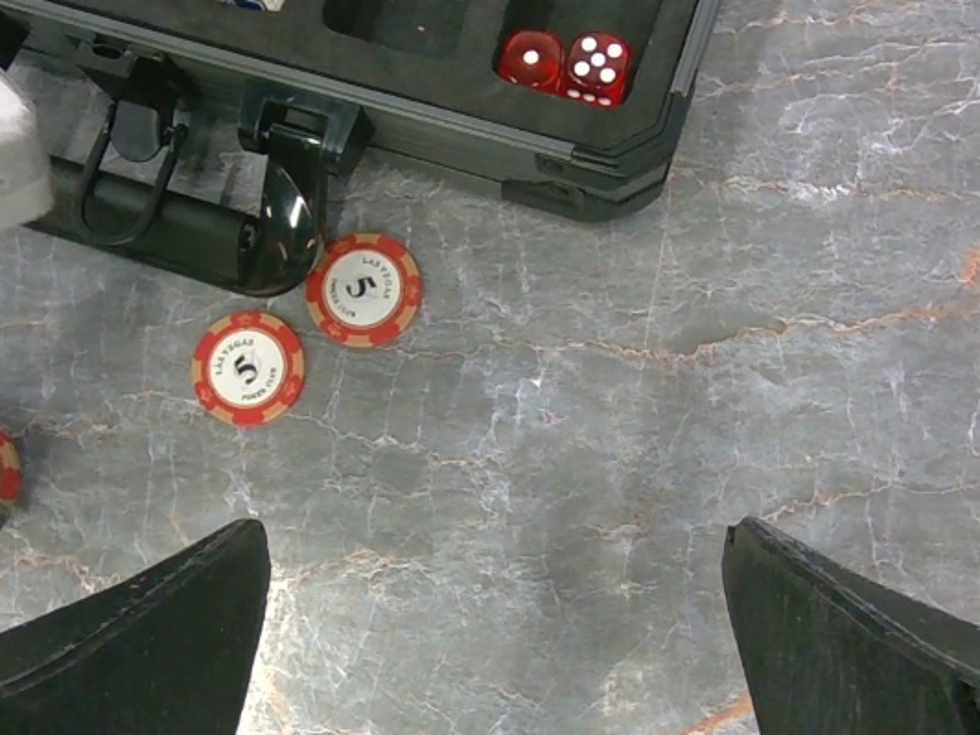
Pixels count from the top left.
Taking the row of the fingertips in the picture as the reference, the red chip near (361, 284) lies above it.
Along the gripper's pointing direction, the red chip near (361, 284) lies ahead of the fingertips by 5.2 inches.
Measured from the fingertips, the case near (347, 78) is 5.9 inches away.
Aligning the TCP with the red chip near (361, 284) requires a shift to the left.
